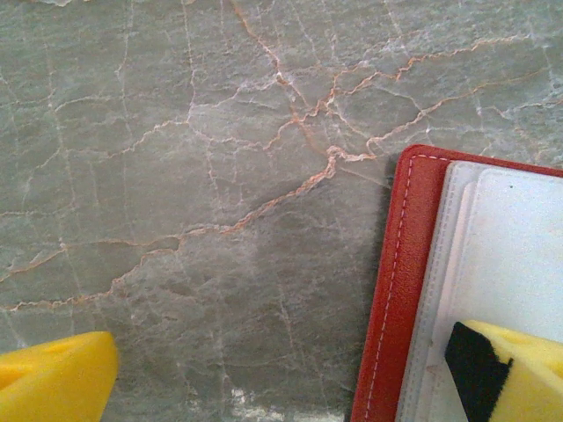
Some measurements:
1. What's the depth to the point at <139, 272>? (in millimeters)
Estimated at 107 millimeters.
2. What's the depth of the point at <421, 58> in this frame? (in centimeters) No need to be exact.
Maybe 10 centimeters.
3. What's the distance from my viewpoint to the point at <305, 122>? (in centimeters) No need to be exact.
Approximately 11 centimeters.
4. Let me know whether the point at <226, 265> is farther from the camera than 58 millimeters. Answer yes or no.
Yes.
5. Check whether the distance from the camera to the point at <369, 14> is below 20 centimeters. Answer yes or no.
Yes.
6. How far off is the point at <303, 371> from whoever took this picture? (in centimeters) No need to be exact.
Its depth is about 11 centimeters.
